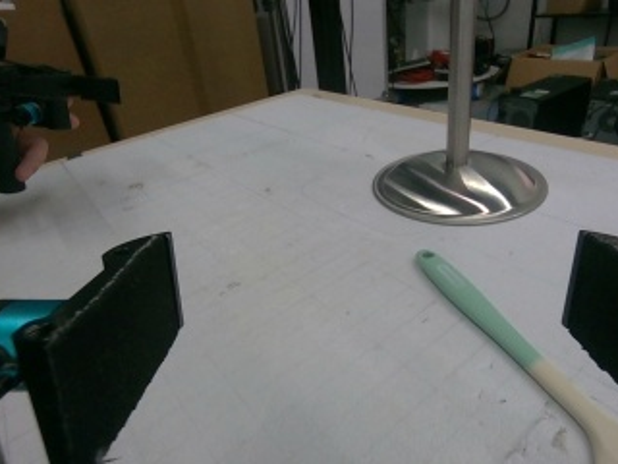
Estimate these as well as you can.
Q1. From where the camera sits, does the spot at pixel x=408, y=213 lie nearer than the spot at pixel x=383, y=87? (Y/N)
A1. Y.

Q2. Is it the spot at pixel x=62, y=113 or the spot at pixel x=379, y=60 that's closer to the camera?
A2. Pretty sure it's the spot at pixel x=62, y=113.

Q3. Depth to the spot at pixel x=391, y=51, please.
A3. Maybe 3.04 metres.

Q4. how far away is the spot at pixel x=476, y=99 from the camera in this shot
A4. The camera is 2.74 metres from the spot at pixel x=476, y=99.

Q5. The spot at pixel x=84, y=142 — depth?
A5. Somewhere near 1.81 metres.

